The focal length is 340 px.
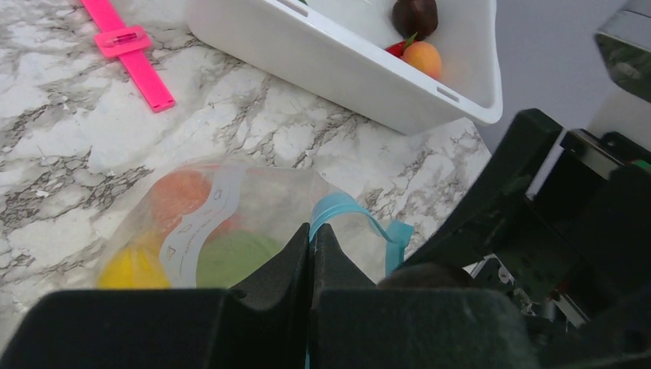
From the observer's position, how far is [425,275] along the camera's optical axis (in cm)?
16.7

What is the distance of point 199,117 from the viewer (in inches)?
15.36

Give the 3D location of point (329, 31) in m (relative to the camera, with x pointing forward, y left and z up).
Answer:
(0.323, -0.004, 0.146)

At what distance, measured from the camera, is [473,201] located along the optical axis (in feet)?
0.59

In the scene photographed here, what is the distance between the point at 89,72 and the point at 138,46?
0.182 feet

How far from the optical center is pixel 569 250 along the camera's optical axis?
163mm

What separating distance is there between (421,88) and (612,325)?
30.0 cm

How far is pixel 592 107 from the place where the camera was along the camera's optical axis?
0.55 metres

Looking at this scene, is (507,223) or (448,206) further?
(448,206)

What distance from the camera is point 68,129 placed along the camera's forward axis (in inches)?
12.69

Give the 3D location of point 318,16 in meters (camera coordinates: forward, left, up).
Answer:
(0.320, 0.007, 0.159)

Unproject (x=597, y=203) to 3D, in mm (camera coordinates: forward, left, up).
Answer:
(146, -120, -8)

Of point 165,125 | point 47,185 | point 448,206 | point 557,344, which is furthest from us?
point 448,206

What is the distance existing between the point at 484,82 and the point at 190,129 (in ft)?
1.30

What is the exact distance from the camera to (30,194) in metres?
0.30

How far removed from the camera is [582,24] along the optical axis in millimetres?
511

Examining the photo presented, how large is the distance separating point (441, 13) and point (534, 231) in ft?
1.75

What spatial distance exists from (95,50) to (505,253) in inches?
16.55

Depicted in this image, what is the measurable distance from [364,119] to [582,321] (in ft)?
1.29

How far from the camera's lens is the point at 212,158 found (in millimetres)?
387

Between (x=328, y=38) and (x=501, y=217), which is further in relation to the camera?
(x=328, y=38)

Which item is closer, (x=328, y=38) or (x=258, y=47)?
(x=328, y=38)

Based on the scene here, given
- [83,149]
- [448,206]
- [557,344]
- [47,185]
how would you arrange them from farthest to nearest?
[448,206]
[83,149]
[47,185]
[557,344]
